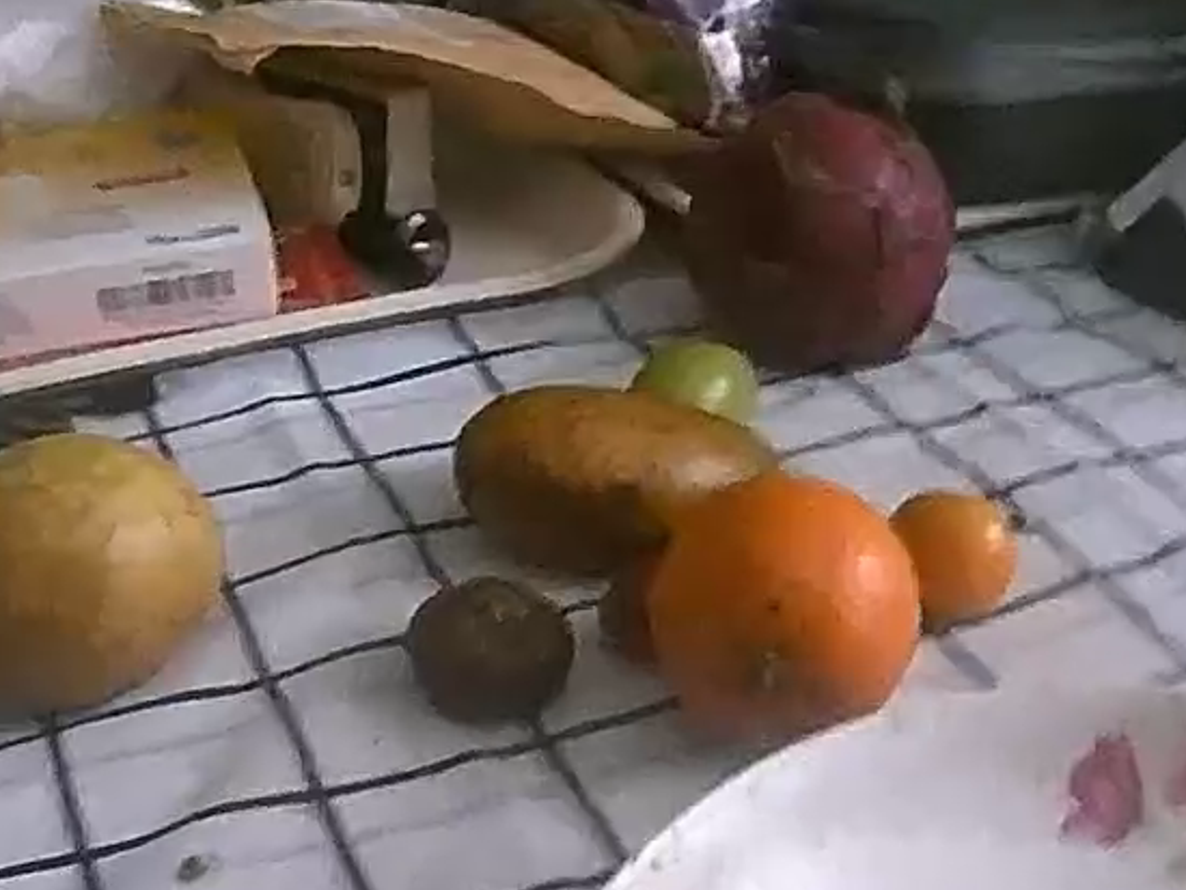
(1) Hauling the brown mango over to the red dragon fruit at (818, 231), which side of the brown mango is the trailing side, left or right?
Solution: left
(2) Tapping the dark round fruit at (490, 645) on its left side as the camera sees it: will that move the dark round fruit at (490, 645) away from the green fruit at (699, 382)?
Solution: no
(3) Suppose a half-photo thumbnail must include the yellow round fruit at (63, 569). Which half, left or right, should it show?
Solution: left
